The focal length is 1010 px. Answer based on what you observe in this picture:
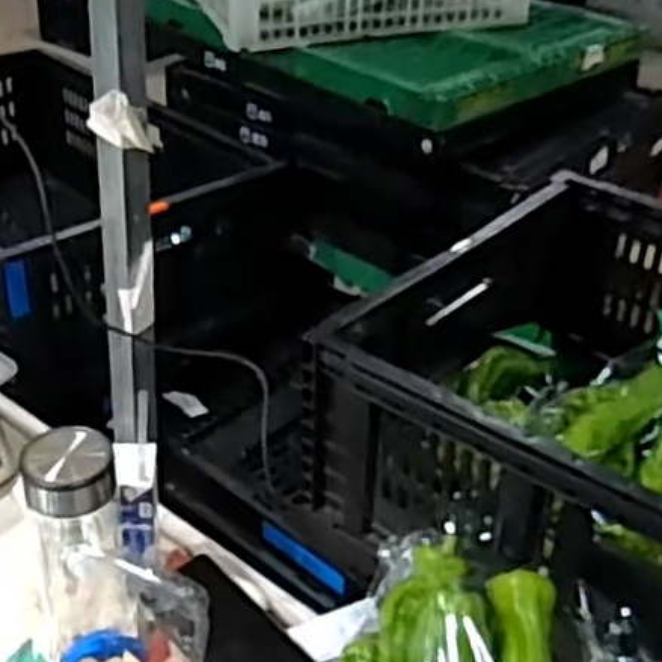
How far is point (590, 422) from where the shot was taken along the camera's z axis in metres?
0.813

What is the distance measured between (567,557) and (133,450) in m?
0.351

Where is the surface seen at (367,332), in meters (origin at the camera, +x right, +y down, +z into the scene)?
(0.027, 0.001, 0.802)

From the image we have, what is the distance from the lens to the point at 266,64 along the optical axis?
4.070 feet

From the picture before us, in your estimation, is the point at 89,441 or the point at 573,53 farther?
the point at 573,53

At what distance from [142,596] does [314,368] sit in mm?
230

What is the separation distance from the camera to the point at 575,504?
66.4cm

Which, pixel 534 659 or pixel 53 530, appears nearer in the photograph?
pixel 534 659

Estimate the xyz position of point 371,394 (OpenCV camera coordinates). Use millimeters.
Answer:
(29, 46, 740)

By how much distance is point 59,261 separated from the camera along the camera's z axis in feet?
3.480

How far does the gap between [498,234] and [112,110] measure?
1.166 feet

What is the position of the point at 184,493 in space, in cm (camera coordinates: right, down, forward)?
(-14.7, 16.2, 99.7)

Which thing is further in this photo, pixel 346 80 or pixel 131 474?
pixel 346 80

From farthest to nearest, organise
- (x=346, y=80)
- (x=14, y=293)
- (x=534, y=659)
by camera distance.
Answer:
(x=346, y=80) > (x=14, y=293) > (x=534, y=659)

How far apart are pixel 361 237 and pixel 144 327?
0.449 meters

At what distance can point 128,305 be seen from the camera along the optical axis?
864mm

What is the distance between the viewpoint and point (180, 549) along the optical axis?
910 millimetres

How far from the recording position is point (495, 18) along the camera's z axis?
131.1 cm

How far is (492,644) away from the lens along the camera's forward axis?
678 mm

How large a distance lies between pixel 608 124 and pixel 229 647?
0.820 m

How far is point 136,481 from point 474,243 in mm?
360

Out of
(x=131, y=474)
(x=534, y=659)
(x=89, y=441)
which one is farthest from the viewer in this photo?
(x=131, y=474)

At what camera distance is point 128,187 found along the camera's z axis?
810 mm
